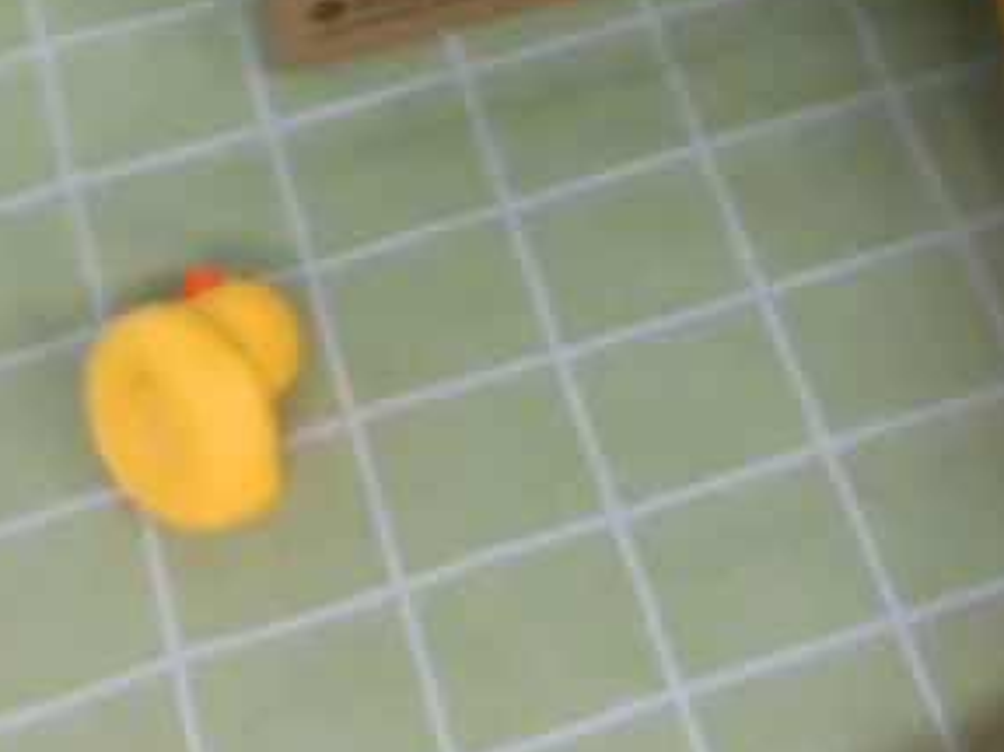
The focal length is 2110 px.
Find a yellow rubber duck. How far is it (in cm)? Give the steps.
Location: (183, 376)
Opposite edges: (167, 517), (210, 273)
Size in the image = sqrt((210 - 167)^2 + (517 - 273)^2) = 248 px
Real size ≈ 5.3 cm
Distance = focal length * real size / size in the image = 2110 * 5.3 / 248 = 45.1 cm
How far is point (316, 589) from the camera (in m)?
0.448
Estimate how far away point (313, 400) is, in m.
0.471
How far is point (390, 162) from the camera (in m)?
0.504
